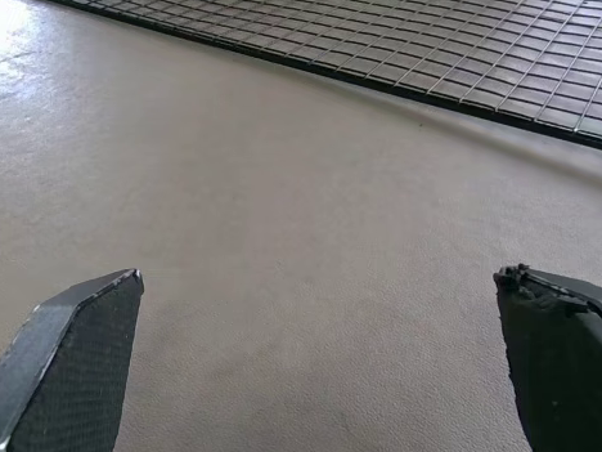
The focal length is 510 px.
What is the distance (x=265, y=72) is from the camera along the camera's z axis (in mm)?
223

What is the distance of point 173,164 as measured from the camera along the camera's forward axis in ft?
0.572

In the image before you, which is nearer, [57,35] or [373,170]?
[373,170]

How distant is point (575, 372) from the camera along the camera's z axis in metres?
0.075

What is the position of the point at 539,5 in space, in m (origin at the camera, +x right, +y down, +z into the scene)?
(0.124, -0.115, 0.273)

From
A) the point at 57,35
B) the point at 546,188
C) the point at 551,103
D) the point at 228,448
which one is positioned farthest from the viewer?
the point at 57,35

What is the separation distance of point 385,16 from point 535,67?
8.1 cm

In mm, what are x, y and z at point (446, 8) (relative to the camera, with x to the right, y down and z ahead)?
(76, -114, 273)

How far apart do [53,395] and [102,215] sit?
10.0cm

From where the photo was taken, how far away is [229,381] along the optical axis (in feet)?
0.376

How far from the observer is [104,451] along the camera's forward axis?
0.083 meters

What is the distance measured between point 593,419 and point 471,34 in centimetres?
21.7

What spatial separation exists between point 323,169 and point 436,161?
3.9 centimetres

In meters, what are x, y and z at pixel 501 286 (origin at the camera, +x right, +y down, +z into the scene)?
(0.038, 0.012, 0.099)

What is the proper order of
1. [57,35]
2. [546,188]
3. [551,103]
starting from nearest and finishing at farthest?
[546,188]
[551,103]
[57,35]

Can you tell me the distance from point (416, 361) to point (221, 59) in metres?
0.169

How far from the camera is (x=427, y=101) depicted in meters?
0.206

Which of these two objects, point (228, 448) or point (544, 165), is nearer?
point (228, 448)

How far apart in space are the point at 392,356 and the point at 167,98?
0.142 meters

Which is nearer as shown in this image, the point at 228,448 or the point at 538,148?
the point at 228,448

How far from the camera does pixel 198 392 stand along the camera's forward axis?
11.2cm

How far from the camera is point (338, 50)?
234 mm

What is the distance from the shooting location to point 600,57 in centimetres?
23.0
